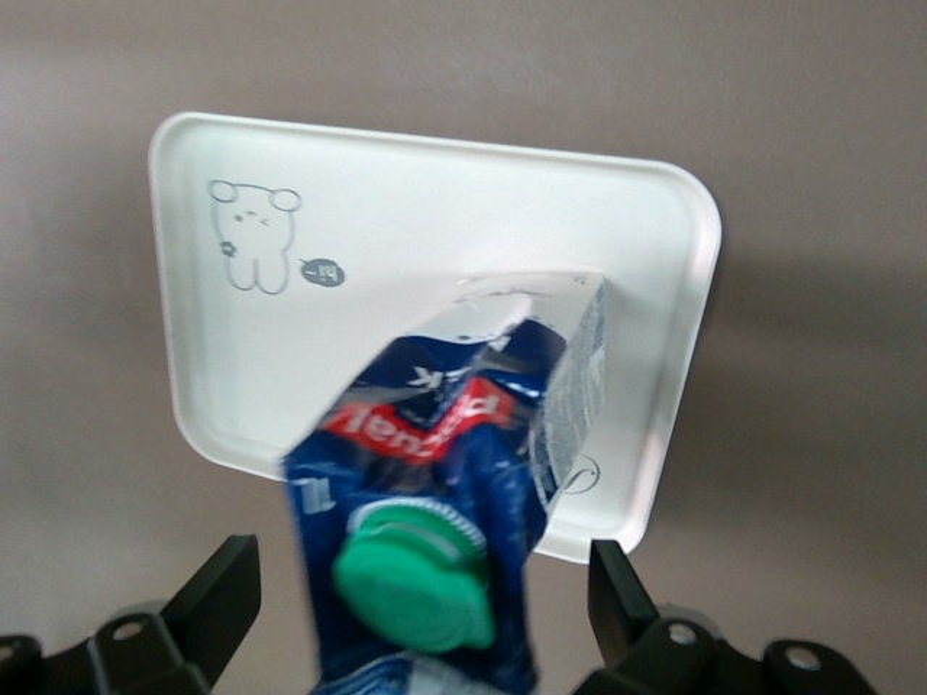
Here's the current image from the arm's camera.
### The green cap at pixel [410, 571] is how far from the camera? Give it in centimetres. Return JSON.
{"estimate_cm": 11.2}

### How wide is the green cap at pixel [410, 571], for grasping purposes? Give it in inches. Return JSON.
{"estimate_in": 1.3}

